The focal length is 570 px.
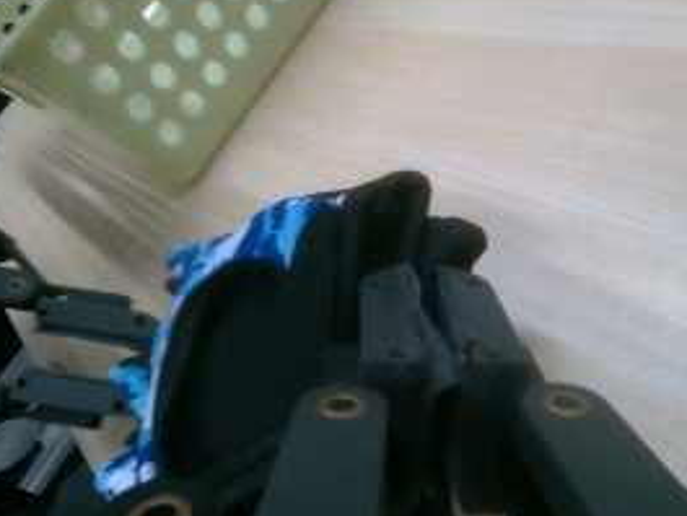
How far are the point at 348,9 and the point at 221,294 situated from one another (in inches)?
6.49

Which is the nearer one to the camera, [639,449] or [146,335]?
[639,449]

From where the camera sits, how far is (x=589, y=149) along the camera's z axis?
142 mm

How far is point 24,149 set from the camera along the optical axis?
0.395 m

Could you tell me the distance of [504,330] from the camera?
0.081 metres

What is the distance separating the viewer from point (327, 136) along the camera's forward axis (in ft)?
0.681

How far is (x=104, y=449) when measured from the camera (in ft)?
0.620

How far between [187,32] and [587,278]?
0.172 meters

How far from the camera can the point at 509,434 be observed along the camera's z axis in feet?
0.234

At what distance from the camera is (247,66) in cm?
23.9

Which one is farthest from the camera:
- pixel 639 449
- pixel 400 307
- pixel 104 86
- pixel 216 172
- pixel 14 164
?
pixel 14 164

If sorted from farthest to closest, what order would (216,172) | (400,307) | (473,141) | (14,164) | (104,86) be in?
(14,164)
(216,172)
(104,86)
(473,141)
(400,307)

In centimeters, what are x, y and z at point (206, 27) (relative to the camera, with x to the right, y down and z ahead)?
(-5.3, -8.9, 22.2)

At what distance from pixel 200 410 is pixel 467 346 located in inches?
2.46

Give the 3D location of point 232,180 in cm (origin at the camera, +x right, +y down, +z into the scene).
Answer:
(-4.4, -3.1, 22.8)

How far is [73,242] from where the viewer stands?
0.922ft

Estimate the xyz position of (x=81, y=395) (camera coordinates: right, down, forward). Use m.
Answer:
(-0.073, 0.038, 0.158)

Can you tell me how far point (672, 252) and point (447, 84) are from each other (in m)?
0.095

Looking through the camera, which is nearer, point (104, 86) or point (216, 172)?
point (104, 86)

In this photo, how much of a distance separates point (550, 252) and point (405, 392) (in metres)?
0.075

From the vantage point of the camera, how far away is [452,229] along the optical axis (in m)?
0.113

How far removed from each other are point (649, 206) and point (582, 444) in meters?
0.085
